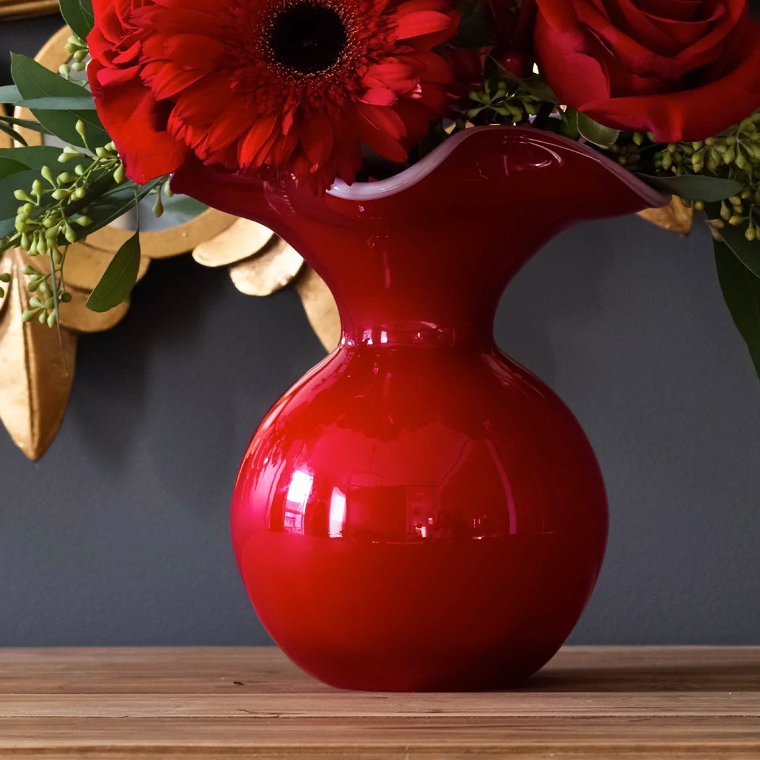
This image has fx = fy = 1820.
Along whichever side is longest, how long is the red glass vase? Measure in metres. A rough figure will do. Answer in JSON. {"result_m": 0.20}
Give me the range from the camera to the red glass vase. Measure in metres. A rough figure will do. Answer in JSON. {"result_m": 0.66}
